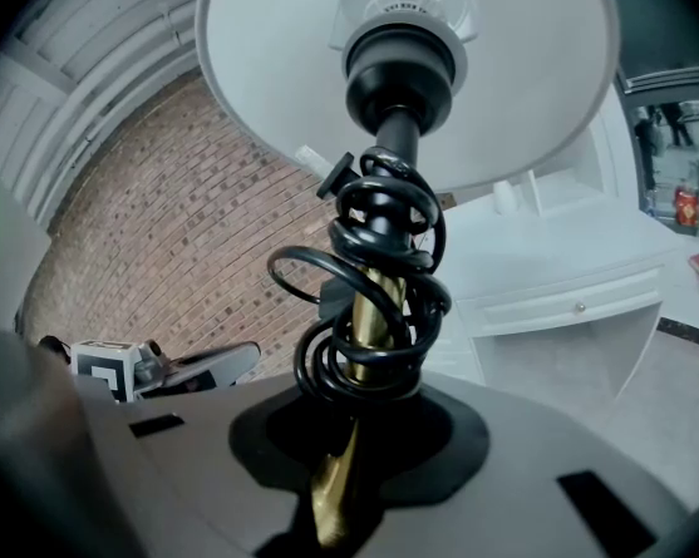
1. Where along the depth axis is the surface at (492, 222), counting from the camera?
616 mm
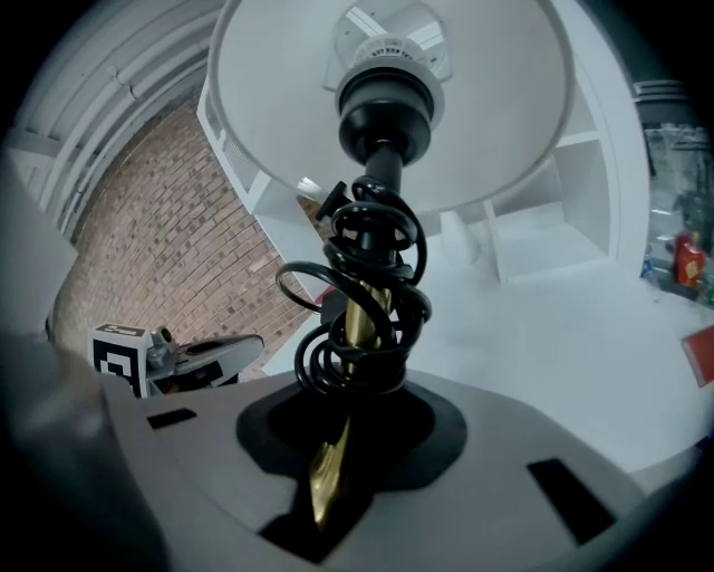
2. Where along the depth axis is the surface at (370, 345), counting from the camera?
71 mm
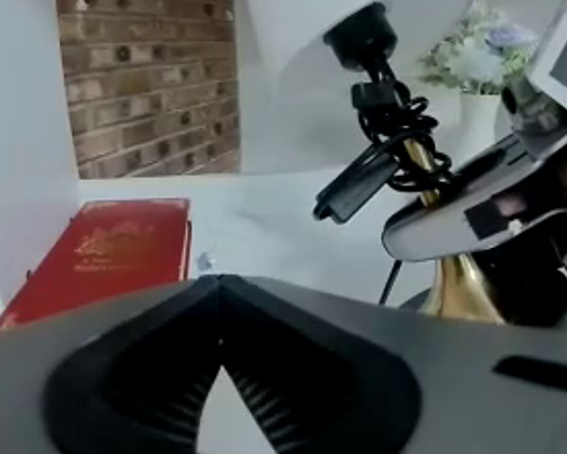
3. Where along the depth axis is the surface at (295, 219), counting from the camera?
502 mm
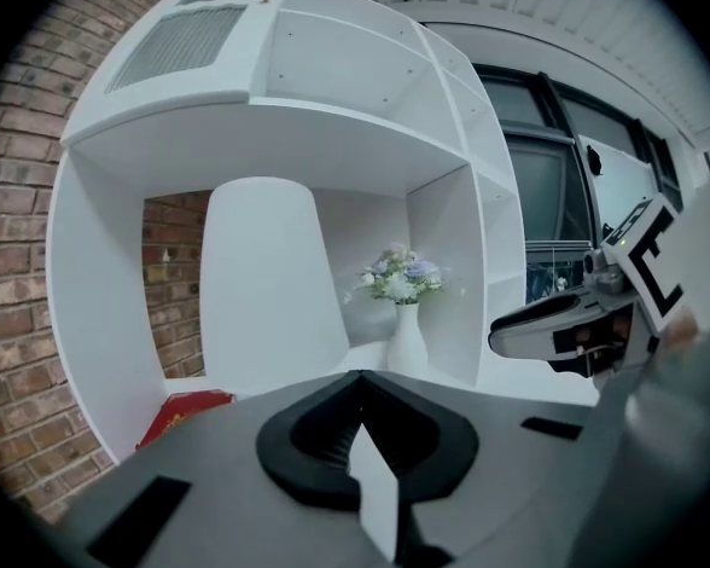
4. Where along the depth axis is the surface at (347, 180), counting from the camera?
387 mm
